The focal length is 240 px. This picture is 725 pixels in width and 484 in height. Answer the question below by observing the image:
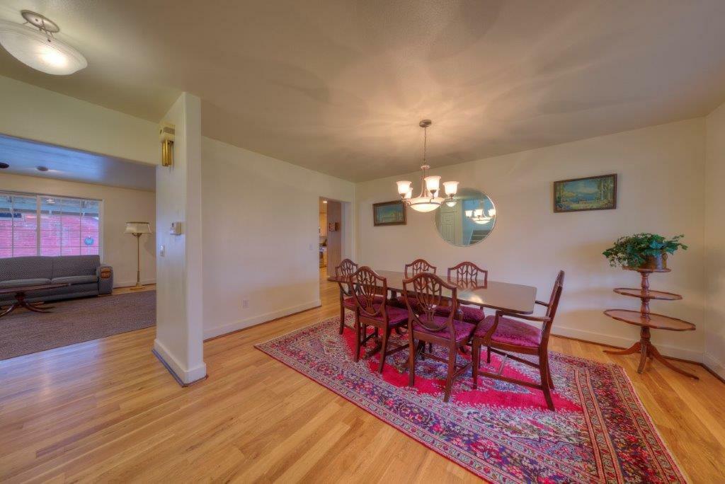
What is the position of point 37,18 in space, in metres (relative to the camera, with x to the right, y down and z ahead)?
(-1.77, -1.22, 1.32)

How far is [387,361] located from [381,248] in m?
2.46

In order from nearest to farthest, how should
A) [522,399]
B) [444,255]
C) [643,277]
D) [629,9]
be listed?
[629,9] < [522,399] < [643,277] < [444,255]

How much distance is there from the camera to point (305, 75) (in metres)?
1.77

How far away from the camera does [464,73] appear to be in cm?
174

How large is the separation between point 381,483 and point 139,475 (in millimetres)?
1259

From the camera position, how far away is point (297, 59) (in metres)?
1.61

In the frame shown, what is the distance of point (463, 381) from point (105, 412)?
271cm

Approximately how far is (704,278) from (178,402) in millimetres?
4825

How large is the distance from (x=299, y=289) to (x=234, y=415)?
2.31m

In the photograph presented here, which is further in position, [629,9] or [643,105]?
[643,105]

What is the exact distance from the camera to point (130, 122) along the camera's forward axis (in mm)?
2270

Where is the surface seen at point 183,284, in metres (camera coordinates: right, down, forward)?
(-1.53, 0.37, 2.06)

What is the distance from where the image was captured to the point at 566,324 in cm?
301

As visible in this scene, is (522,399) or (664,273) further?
(664,273)

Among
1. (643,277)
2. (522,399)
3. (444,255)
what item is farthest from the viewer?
(444,255)

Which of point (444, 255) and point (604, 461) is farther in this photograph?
point (444, 255)

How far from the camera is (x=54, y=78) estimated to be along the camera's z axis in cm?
179

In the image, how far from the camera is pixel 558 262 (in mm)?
3025

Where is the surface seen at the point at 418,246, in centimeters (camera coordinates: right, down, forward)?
(97, 8, 416)

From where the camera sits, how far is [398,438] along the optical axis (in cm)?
151

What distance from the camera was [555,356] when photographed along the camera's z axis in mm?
2521

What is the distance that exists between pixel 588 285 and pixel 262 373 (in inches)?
146
